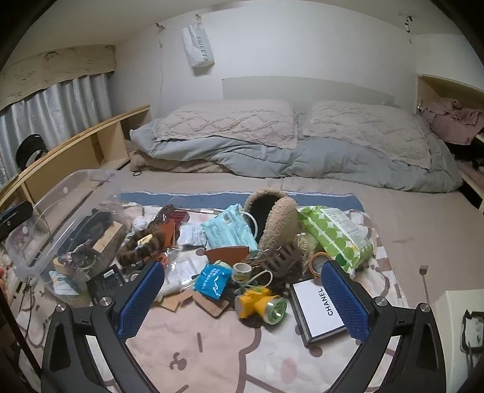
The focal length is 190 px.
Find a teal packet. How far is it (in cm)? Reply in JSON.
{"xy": [227, 230], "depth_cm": 40.5}
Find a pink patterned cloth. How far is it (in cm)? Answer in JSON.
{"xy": [212, 357], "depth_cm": 23.3}
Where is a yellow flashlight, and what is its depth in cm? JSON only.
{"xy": [260, 305], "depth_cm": 27.1}
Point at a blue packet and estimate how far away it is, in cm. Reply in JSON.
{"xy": [212, 280], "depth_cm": 32.3}
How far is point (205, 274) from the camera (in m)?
0.34
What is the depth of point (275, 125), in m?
0.70
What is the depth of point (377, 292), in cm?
26.7
